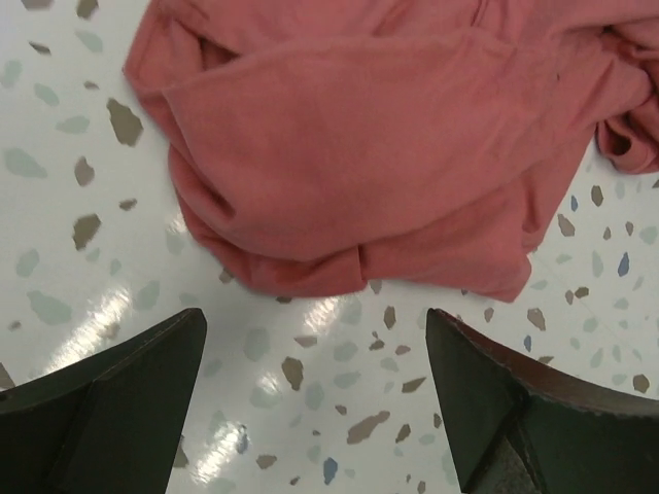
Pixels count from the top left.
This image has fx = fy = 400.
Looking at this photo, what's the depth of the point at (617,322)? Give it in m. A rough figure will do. ~0.31 m.
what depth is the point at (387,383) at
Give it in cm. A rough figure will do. ~25 cm.
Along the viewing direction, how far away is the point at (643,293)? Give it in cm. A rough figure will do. ~32 cm.
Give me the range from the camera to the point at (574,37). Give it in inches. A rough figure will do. ~10 in.
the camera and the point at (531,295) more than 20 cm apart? Yes.
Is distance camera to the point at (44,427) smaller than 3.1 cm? No.
